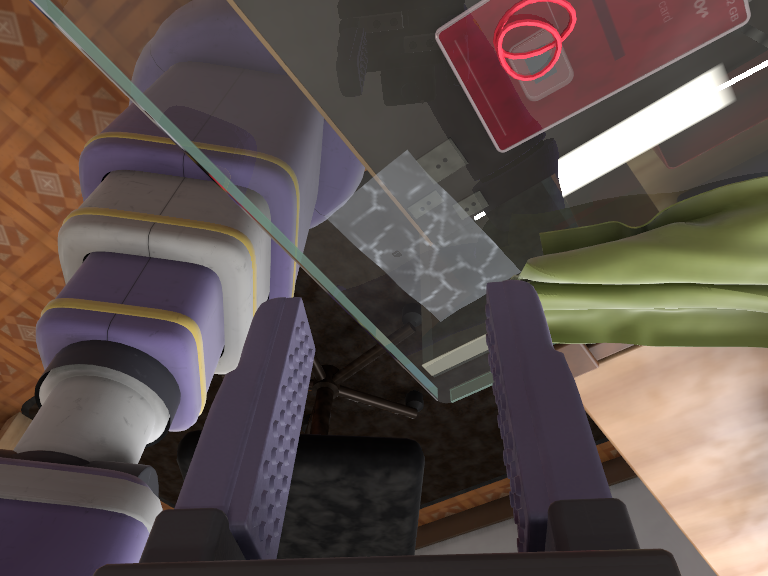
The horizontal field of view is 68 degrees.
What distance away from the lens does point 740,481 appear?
311 mm

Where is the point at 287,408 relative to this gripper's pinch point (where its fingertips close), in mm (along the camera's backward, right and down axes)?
(21, -21, 17)

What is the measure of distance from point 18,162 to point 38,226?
0.165m

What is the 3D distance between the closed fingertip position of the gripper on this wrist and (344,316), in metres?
1.344

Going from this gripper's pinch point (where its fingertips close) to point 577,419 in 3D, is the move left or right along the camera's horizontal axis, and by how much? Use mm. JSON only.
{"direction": "right", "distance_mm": 28}

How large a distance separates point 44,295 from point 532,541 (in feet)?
5.403

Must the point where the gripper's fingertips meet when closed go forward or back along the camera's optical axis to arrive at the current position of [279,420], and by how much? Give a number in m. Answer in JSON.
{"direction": "back", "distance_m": 0.026}

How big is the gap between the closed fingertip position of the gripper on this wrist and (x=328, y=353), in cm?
144.3

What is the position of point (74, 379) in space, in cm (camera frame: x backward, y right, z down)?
(-48.8, -26.6, 7.9)

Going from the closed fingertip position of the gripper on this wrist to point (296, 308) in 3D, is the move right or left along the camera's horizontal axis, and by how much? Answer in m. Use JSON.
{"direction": "left", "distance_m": 0.022}

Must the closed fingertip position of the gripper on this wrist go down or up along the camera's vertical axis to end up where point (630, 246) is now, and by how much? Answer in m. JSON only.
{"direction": "up", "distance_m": 0.021}

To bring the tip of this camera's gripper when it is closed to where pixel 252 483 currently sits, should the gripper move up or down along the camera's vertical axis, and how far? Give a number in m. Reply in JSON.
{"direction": "down", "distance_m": 0.024}

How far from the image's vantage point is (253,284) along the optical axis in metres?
0.633

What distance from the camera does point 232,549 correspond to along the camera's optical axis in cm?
8.5

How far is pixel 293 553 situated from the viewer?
1.234 m

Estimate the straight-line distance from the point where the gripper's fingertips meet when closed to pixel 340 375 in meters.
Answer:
1.329

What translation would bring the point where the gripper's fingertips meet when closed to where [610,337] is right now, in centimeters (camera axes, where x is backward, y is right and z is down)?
(-11.3, 9.5, 1.5)

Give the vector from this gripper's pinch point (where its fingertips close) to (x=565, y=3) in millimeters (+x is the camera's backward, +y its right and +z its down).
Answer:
(-35, 50, -89)

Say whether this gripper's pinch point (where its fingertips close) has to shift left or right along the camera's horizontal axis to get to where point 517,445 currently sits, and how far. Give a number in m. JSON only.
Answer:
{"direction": "right", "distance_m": 0.018}

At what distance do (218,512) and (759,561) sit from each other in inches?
16.22
